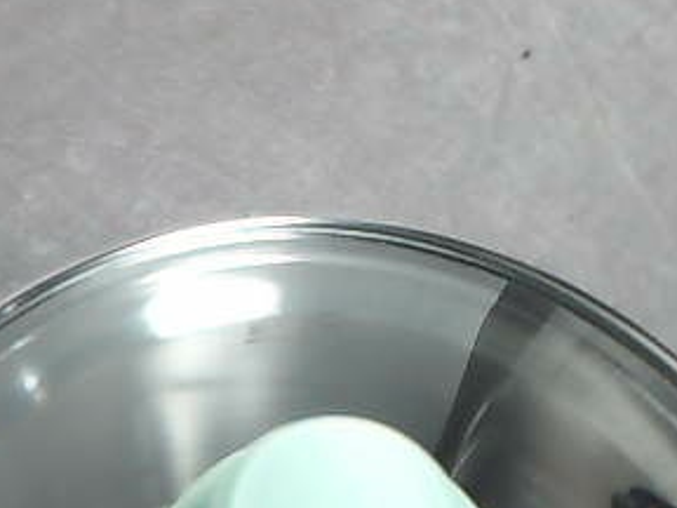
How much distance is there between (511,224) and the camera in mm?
397

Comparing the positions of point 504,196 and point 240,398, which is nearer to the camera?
point 240,398

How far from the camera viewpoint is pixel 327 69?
0.44m

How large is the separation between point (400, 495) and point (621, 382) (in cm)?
8.0

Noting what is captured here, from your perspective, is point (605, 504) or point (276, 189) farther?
point (276, 189)

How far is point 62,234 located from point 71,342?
207 mm

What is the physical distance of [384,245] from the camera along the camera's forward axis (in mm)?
201

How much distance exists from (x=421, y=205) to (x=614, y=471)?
0.723 ft

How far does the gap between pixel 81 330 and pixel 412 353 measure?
0.06m

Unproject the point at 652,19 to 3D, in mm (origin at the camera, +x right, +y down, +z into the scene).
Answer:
(136, -102, 474)

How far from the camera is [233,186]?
1.313 ft

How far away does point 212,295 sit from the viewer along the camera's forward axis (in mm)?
194

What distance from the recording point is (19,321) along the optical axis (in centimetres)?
17.6

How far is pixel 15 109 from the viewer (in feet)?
1.37

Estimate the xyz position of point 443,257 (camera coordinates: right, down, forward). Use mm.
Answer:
(20, 1, 200)

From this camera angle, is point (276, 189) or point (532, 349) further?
point (276, 189)

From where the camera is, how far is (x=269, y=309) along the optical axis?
19.8 cm

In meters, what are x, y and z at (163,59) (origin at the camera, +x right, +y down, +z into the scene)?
(-0.073, -0.081, 0.441)

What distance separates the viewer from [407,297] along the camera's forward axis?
7.93 inches

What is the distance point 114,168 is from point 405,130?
115 millimetres

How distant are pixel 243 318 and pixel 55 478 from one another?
0.144 ft
